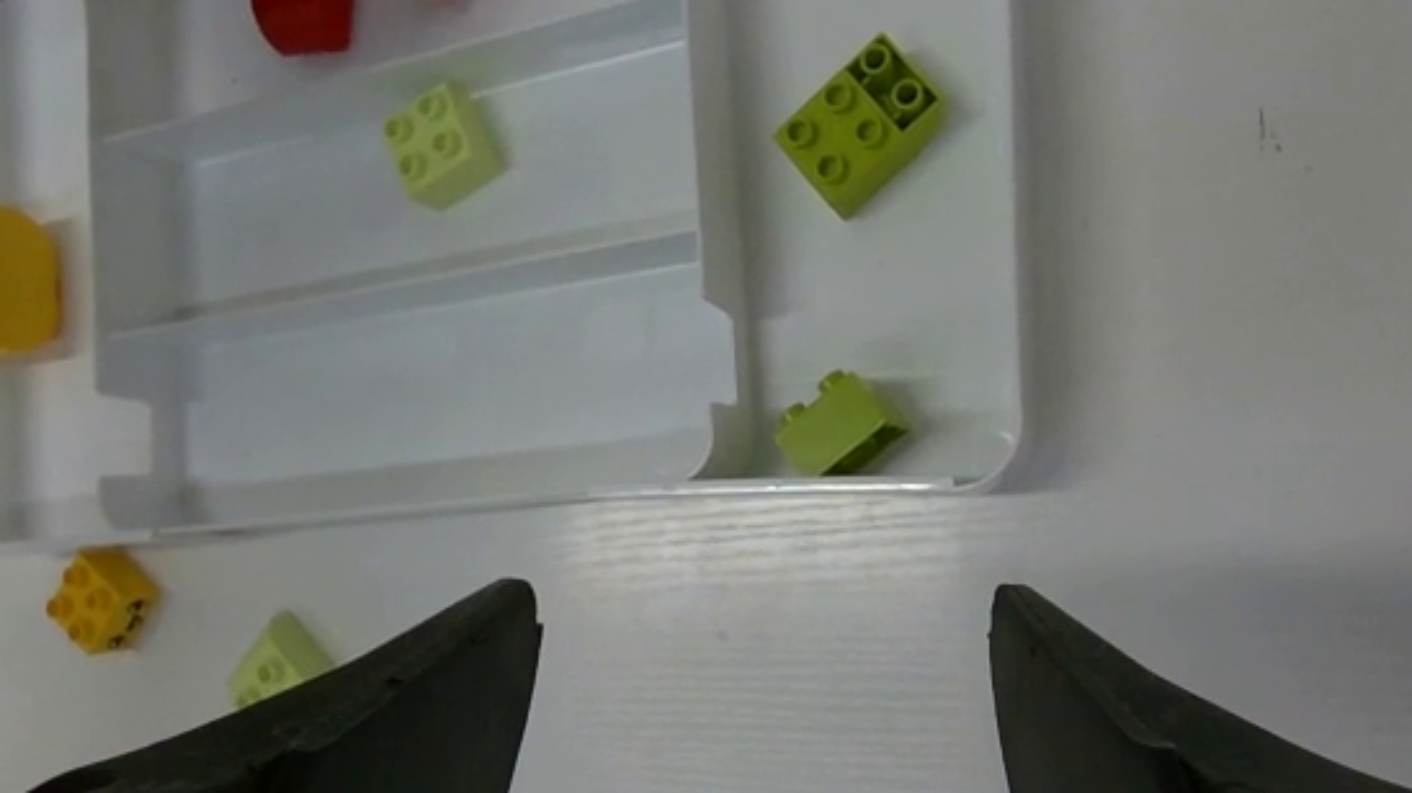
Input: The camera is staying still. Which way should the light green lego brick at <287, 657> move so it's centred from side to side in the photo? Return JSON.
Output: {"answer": "right"}
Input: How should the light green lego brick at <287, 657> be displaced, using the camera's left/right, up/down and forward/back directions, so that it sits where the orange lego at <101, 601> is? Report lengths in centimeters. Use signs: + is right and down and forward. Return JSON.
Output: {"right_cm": -9.0, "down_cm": -1.9, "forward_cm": 2.4}
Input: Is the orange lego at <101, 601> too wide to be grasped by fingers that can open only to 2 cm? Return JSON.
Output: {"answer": true}
